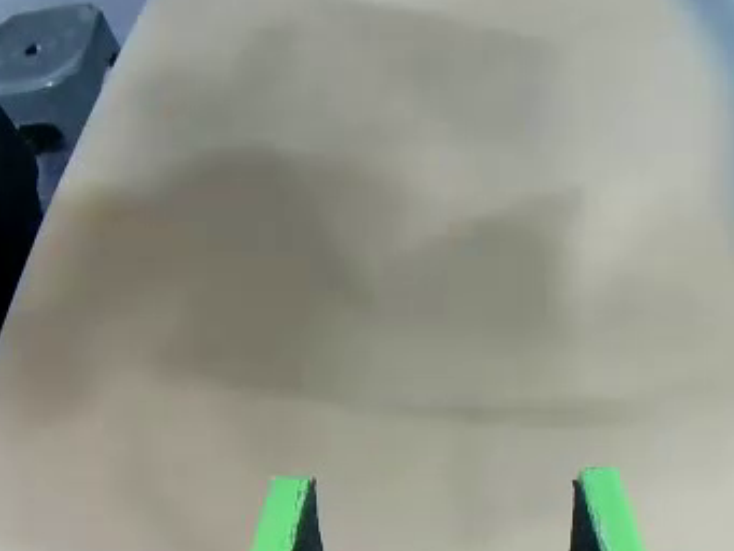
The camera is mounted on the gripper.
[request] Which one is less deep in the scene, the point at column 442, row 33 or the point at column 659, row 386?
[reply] the point at column 659, row 386
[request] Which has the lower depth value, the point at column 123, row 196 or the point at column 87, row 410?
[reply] the point at column 87, row 410
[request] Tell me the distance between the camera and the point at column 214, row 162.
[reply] roughly 56.3 centimeters
